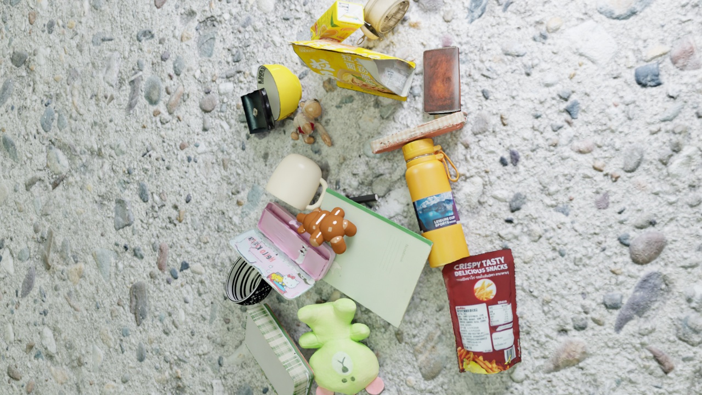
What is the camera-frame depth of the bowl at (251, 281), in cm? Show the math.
Opposite edges: (230, 269), (264, 298)
Real size across the line of sight ~ 9.7 cm
Apparent size = sqrt((264 - 230)**2 + (298 - 269)**2) = 45 px
Focal length ~ 500 px
Depth = focal length * real size / apparent size = 500 * 9.7 / 45 = 107.8 cm
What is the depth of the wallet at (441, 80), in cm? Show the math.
Opposite edges: (440, 48), (442, 114)
Real size across the line of sight ~ 12.6 cm
Apparent size = sqrt((442 - 440)**2 + (114 - 48)**2) = 66 px
Depth = focal length * real size / apparent size = 500 * 12.6 / 66 = 95.5 cm
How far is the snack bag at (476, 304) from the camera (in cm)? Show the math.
Opposite edges: (475, 254), (496, 373)
Real size across the line of sight ~ 21.3 cm
Apparent size = sqrt((496 - 475)**2 + (373 - 254)**2) = 121 px
Depth = focal length * real size / apparent size = 500 * 21.3 / 121 = 88.0 cm
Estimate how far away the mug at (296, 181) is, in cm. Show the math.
Opposite edges: (275, 168), (324, 196)
Real size across the line of sight ~ 11.6 cm
Apparent size = sqrt((324 - 275)**2 + (196 - 168)**2) = 56 px
Depth = focal length * real size / apparent size = 500 * 11.6 / 56 = 103.6 cm
